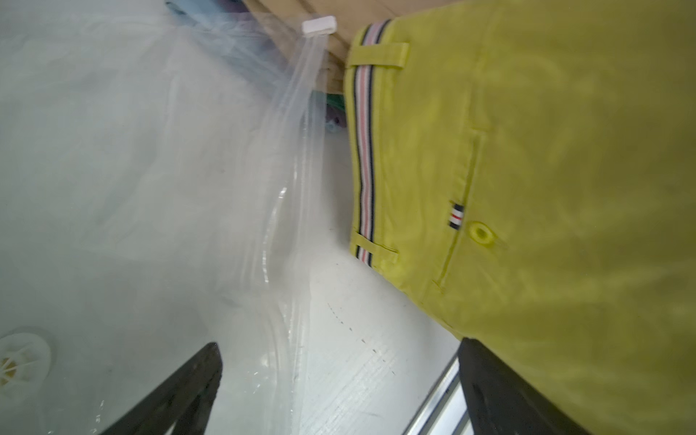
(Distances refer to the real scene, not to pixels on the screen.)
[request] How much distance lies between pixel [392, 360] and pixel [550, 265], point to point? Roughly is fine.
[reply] approx. 21 cm
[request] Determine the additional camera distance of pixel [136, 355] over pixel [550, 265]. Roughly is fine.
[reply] approx. 11 cm
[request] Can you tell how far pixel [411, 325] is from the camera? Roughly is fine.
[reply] approx. 29 cm
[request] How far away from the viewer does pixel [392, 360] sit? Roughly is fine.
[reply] approx. 28 cm
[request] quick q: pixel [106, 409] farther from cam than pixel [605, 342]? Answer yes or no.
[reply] yes
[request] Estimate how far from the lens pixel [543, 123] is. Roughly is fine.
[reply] approx. 11 cm
